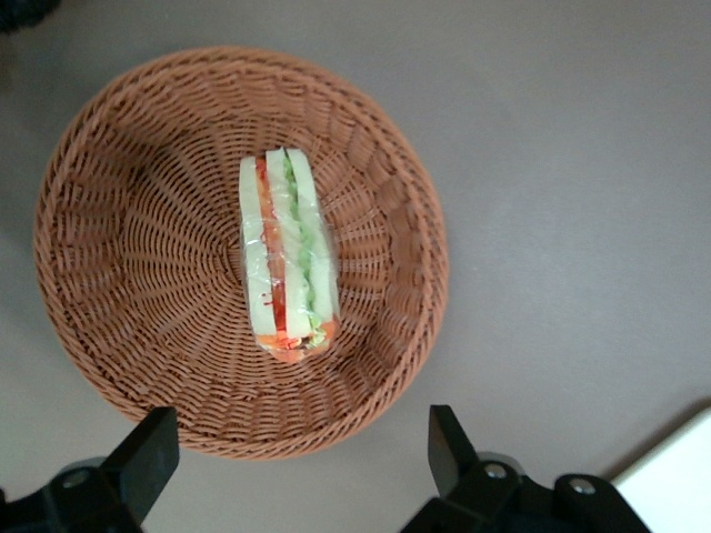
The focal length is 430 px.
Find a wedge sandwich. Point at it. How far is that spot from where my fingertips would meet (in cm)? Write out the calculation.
Where the fingertips would meet: pixel (326, 410), depth ≈ 16.3 cm
Wedge sandwich: pixel (287, 257), depth ≈ 24.5 cm
Forward = object depth − fingertip depth = 24.5 − 16.3 = 8.2 cm
Right of the fingertips ≈ -2.9 cm
Down from the fingertips ≈ -6.1 cm
Distance = √(forward² + right² + down²) = √(8.2² + (-2.9)² + (-6.1)²) = 10.6 cm
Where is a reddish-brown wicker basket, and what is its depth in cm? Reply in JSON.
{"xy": [133, 332], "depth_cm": 35.0}
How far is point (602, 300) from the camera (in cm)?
34.9
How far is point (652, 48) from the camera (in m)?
0.311
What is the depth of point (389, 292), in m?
0.341
